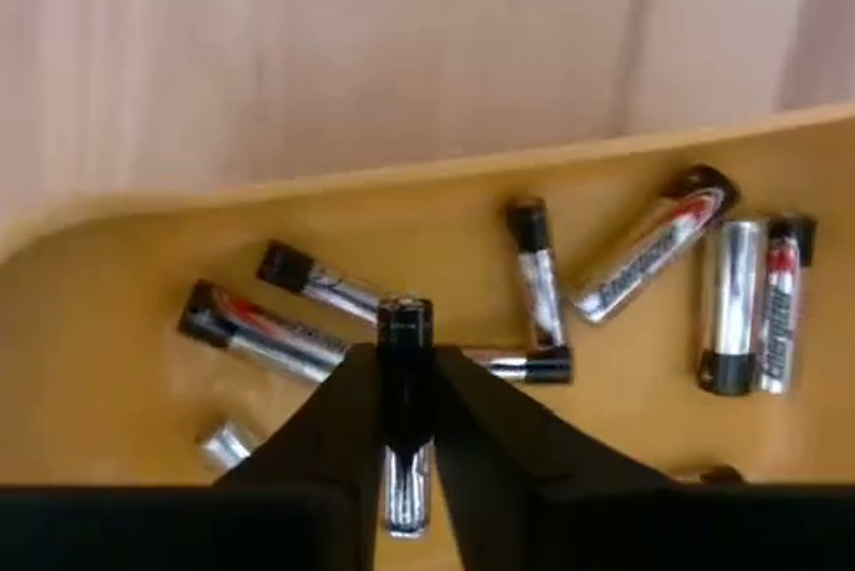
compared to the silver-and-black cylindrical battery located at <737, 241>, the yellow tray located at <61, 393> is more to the left in this shot.
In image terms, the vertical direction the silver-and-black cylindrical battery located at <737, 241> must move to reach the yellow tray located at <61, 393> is down.
